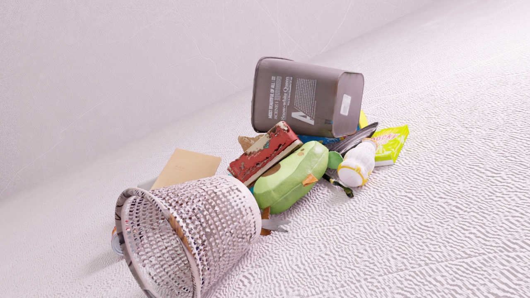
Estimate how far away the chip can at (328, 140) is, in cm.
105.0
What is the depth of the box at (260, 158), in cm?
85.9
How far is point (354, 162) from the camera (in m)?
0.749
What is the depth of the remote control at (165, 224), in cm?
98.9
